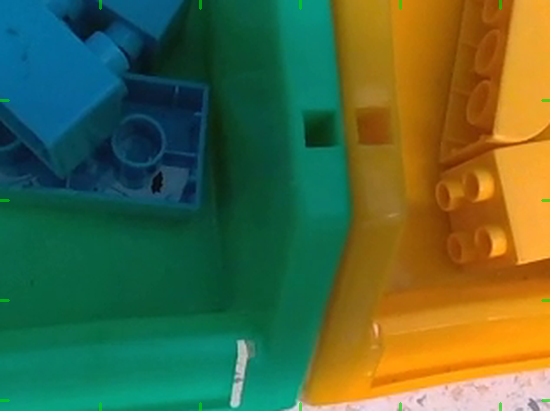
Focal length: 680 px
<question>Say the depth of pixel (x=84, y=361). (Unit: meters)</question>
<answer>roughly 0.140 meters</answer>
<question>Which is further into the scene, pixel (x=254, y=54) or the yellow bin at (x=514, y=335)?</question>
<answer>the yellow bin at (x=514, y=335)</answer>
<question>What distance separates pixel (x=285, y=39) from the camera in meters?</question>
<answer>roughly 0.122 meters</answer>
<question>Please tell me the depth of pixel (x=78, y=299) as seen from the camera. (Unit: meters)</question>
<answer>roughly 0.180 meters</answer>
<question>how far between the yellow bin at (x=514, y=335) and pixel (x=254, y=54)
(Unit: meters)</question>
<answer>roughly 0.094 meters</answer>
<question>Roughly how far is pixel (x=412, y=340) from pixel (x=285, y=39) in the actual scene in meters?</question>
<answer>roughly 0.077 meters</answer>
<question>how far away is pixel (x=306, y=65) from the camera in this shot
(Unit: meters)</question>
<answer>roughly 0.122 meters</answer>
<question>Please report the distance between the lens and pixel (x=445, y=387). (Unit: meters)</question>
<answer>roughly 0.202 meters</answer>
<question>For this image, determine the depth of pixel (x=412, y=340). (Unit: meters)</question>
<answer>roughly 0.157 meters</answer>
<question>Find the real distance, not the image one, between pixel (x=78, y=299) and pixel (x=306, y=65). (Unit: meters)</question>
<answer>roughly 0.096 meters</answer>
